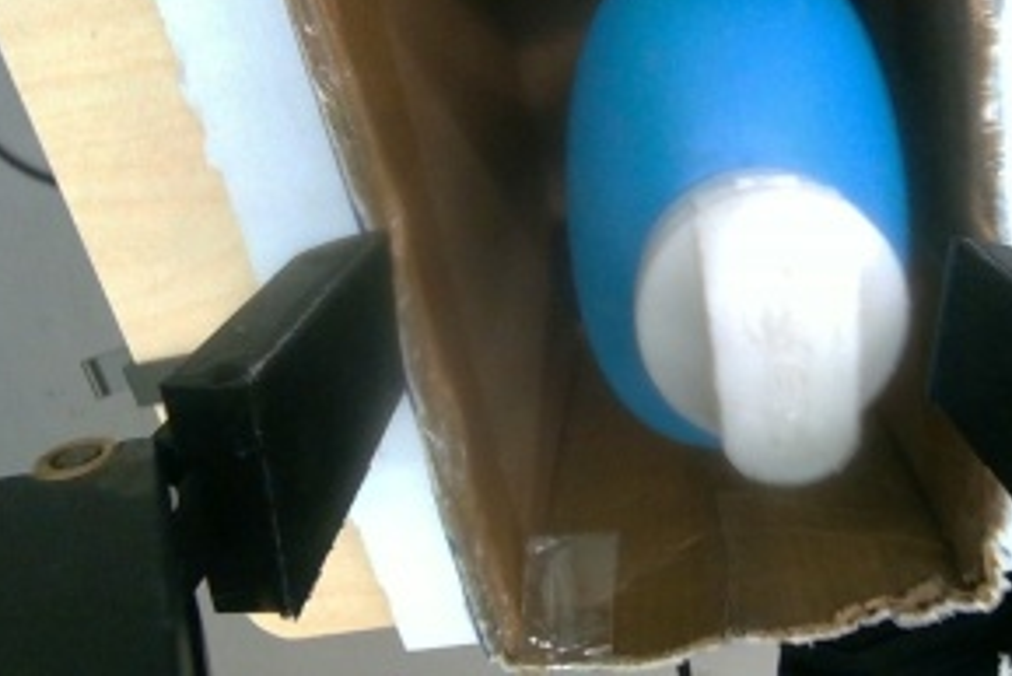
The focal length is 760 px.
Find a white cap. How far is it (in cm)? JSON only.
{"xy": [775, 306], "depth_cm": 8.7}
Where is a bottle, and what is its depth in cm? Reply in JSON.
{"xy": [737, 222], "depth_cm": 8.6}
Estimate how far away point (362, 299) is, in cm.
9.2
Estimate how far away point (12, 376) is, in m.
1.129
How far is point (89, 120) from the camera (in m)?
0.313
